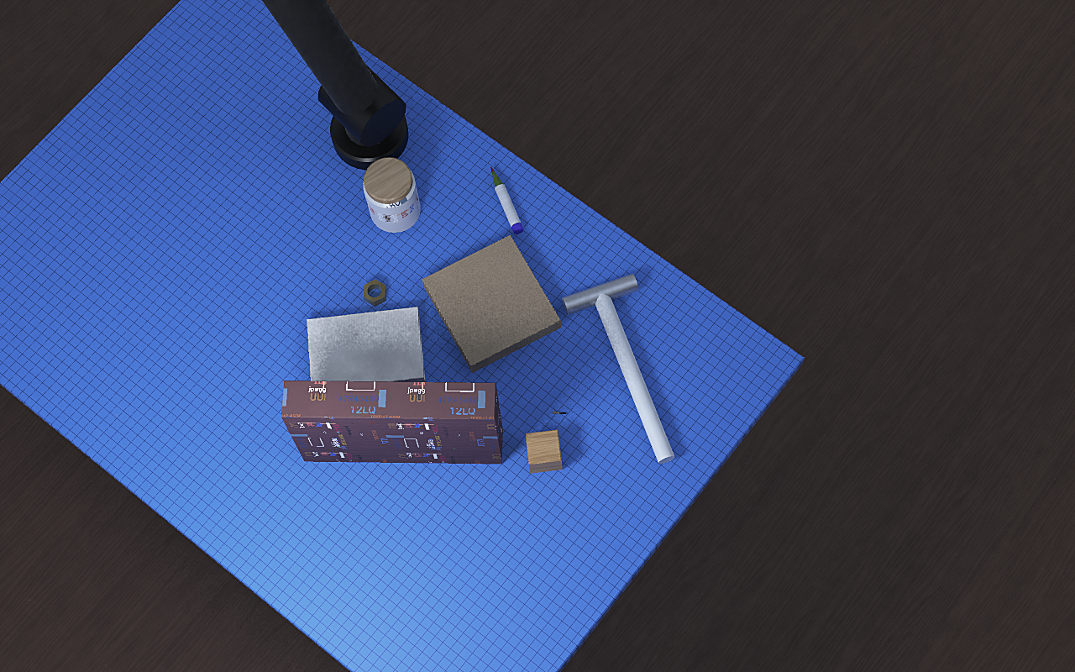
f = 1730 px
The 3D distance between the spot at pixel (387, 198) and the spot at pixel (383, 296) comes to 0.15 meters.
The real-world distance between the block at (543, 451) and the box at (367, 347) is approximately 0.31 meters.
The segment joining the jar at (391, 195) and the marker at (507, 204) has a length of 0.19 meters.
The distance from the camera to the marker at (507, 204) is 2.59 meters.
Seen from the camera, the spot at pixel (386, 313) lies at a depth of 2.52 meters.
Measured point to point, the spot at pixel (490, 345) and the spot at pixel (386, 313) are 0.16 meters apart.
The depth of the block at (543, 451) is 2.42 meters.
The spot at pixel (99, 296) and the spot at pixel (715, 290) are 1.18 meters apart.
